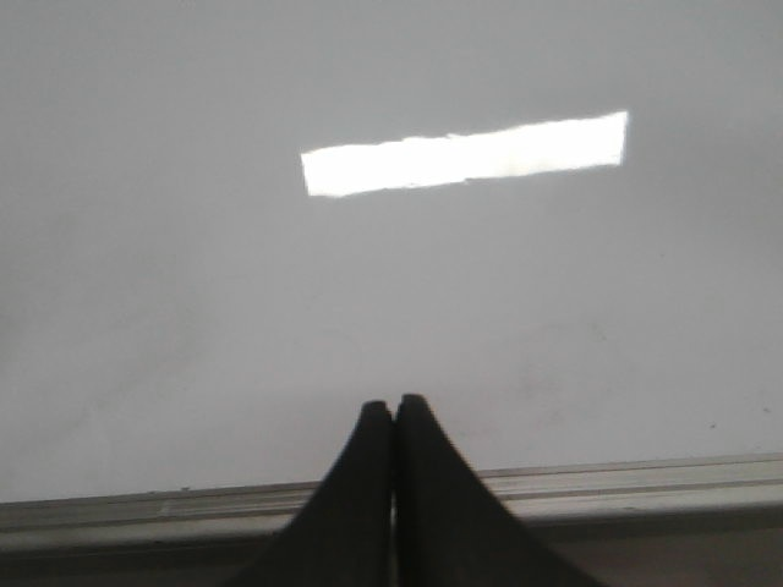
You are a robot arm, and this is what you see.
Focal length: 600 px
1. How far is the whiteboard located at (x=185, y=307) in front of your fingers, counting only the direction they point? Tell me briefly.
Approximately 14.8 centimetres.
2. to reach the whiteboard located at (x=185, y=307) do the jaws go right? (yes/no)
no
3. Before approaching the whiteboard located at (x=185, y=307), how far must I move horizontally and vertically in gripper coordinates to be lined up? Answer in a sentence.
You'd move 9.2 centimetres to the left and 3.4 centimetres down.
